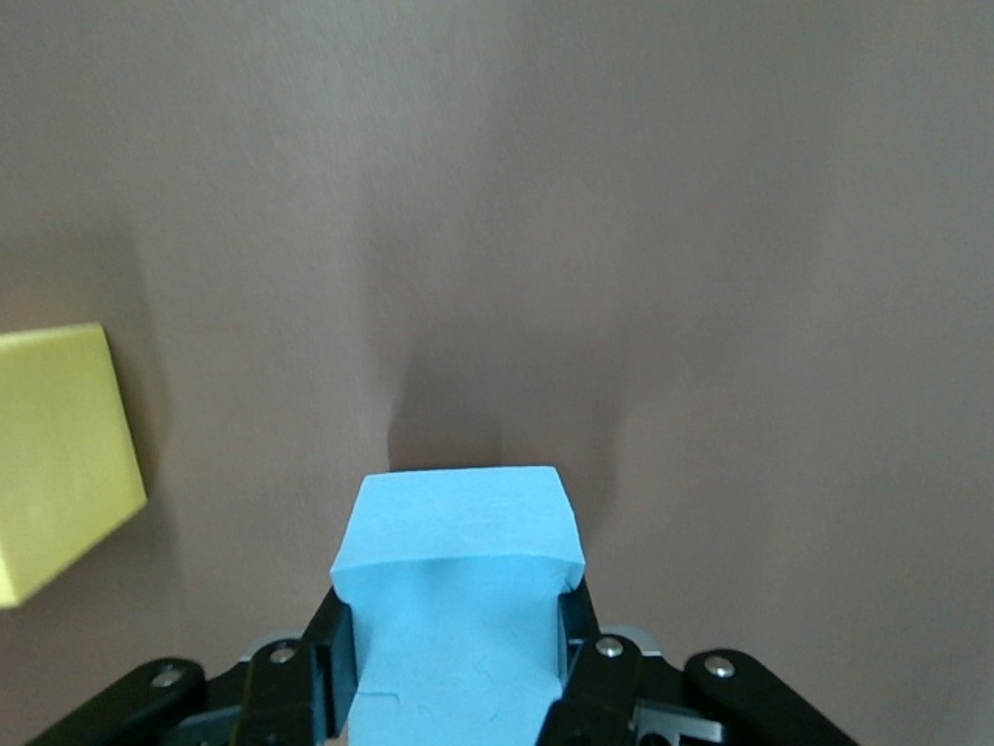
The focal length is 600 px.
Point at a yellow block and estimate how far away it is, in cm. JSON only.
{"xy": [59, 459], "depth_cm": 17.0}
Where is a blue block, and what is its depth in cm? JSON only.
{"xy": [457, 599], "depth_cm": 13.1}
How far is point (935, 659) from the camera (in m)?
0.230
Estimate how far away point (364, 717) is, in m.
0.135
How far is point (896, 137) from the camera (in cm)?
18.5
